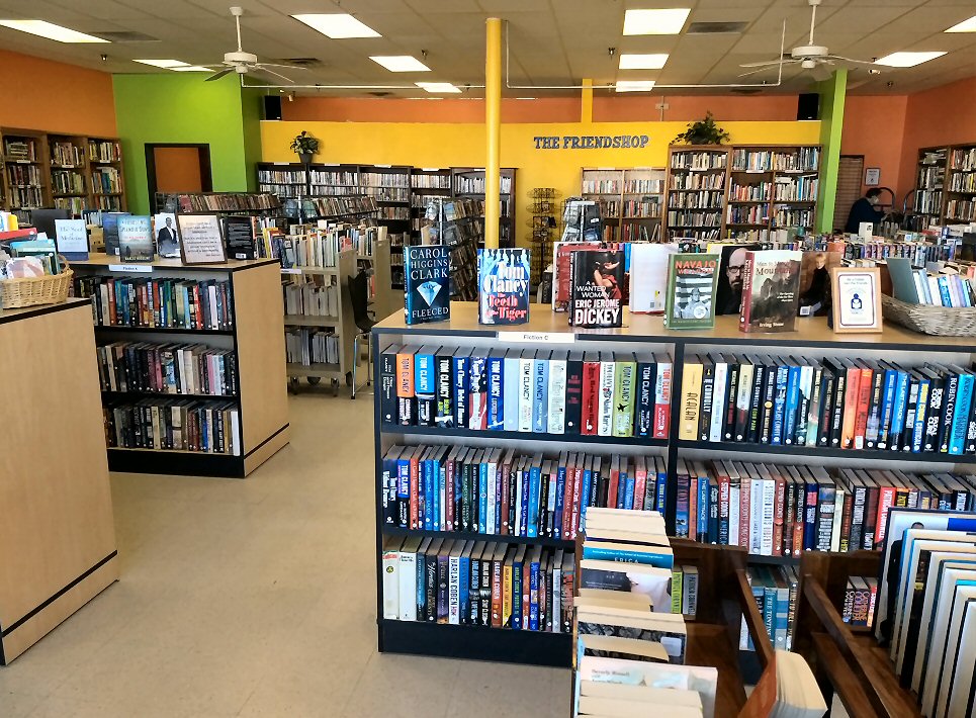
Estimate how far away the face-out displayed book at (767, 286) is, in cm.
240.8
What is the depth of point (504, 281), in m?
2.535
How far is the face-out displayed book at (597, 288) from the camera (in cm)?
247.9
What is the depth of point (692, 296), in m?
2.430
